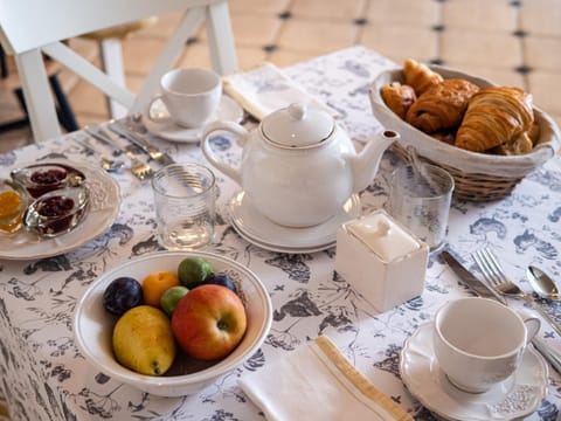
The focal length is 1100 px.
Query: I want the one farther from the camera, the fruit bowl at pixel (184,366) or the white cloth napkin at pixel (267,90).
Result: the white cloth napkin
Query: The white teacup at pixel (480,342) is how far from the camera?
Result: 113.9 centimeters
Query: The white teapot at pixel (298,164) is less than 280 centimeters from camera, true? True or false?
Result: true
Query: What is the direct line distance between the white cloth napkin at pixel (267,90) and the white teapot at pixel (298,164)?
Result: 39.3 centimeters
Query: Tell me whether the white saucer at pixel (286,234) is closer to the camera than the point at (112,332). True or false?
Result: false
